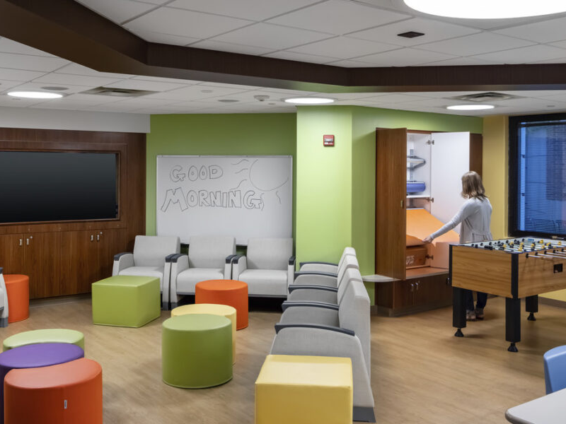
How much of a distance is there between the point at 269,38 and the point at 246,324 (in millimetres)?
3570

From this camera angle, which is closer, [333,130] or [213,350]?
[213,350]

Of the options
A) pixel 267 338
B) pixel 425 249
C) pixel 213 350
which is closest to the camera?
pixel 213 350

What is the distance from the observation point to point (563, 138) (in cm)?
813

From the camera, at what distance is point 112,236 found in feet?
27.6

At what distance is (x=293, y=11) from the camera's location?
3573mm

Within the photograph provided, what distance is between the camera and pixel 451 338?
6508mm

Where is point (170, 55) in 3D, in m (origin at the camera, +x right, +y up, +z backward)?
(-0.85, 1.18, -4.59)

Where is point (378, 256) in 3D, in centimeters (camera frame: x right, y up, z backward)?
(115, -54, -752)

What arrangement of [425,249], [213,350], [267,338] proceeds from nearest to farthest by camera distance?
[213,350], [267,338], [425,249]

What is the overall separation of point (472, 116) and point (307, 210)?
2970 millimetres

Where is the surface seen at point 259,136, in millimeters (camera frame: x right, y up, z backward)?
(-324, 1031, -8337)

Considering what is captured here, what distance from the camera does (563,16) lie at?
3733 mm

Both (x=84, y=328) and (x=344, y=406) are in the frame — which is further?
(x=84, y=328)

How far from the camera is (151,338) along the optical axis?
6.36 m

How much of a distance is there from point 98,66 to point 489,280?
13.3 feet

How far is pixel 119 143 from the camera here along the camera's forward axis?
8340 mm

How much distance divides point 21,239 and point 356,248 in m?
4.24

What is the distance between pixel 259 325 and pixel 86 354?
1.99 m

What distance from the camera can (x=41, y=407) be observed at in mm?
3656

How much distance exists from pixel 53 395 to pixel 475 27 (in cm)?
348

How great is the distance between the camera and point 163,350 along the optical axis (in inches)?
198

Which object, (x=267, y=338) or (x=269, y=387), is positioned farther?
(x=267, y=338)
